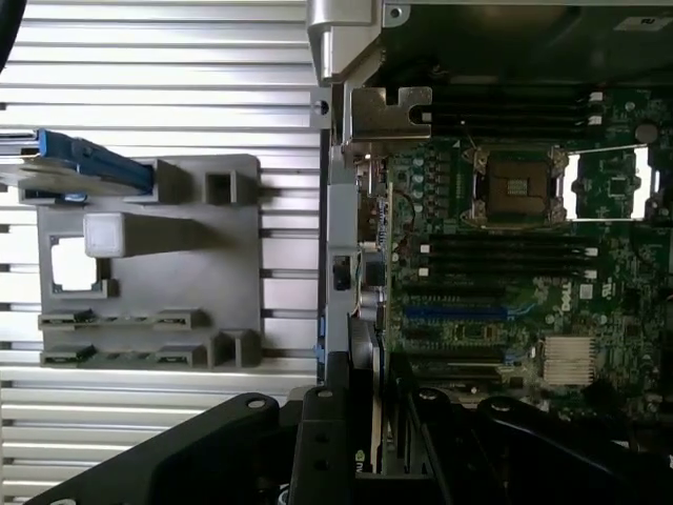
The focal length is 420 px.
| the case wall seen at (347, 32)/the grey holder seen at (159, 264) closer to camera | the case wall |
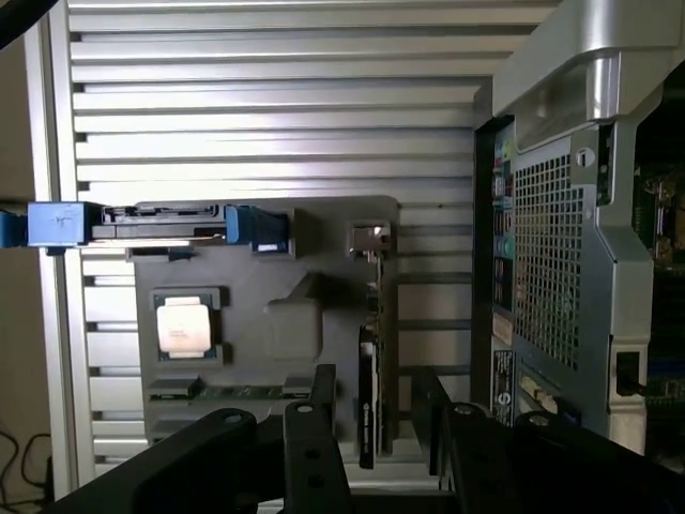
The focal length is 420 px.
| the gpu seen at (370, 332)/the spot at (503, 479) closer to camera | the spot at (503, 479) |
